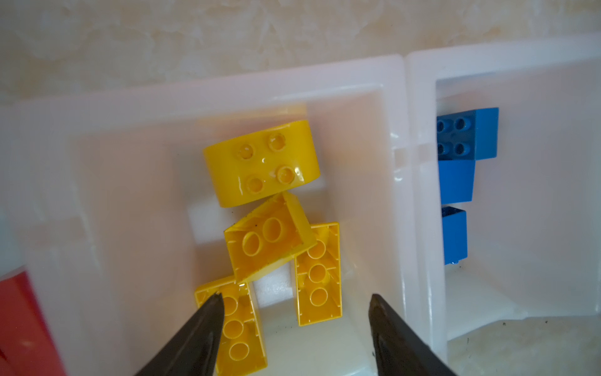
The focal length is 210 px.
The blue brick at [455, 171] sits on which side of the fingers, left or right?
Right.
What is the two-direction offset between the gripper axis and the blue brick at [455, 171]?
Right by 4.9 inches and up by 0.9 inches.
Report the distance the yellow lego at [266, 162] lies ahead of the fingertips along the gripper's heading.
1.6 inches.
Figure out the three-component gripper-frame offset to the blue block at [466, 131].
Right by 4.7 inches, up by 2.1 inches and forward by 3.3 inches.
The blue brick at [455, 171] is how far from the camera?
6.3 inches.
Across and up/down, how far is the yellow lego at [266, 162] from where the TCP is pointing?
Left by 0.6 inches and up by 1.9 inches.
